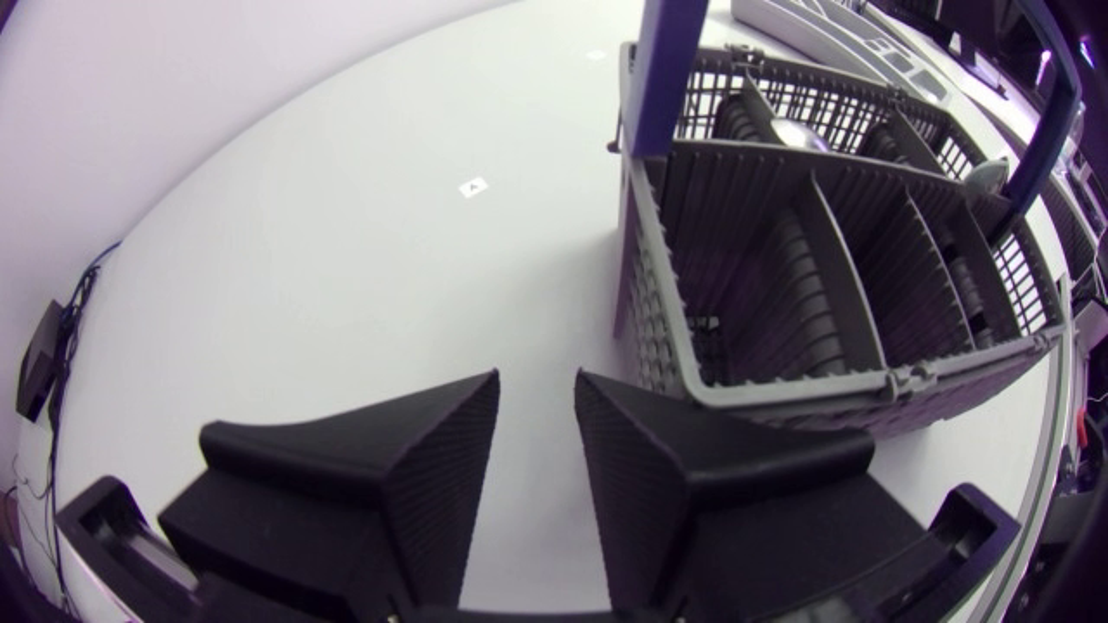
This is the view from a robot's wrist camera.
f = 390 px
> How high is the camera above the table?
It's 0.187 m up.
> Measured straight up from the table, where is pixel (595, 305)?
Its height is 0.000 m.
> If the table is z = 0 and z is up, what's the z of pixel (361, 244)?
It's 0.000 m up.
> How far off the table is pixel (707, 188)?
It's 0.085 m up.
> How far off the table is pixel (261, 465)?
It's 0.148 m up.
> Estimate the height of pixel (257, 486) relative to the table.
Its height is 0.146 m.
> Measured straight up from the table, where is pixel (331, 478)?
It's 0.147 m up.
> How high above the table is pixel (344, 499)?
It's 0.144 m up.
